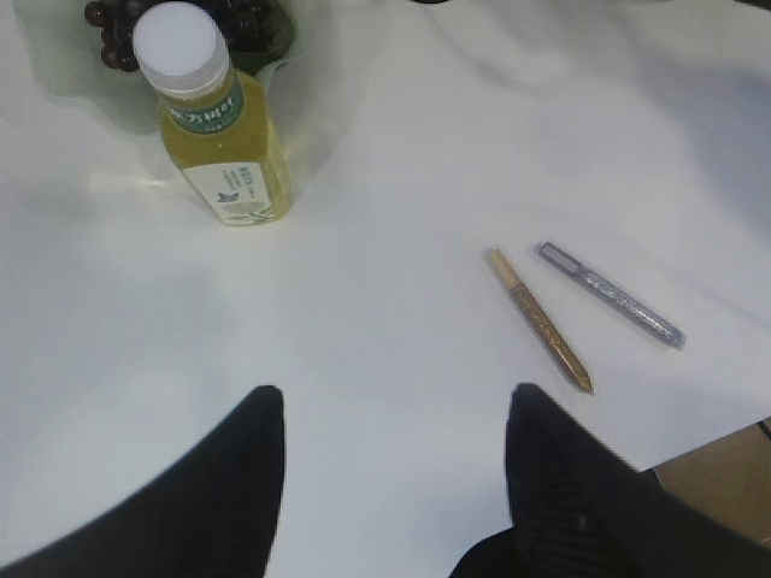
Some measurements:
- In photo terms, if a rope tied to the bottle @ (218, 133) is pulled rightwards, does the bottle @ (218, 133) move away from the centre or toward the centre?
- toward the centre
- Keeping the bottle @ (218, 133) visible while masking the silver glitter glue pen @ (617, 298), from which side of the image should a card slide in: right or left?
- right
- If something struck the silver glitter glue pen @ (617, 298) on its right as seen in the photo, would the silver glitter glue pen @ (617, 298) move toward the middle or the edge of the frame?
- the middle
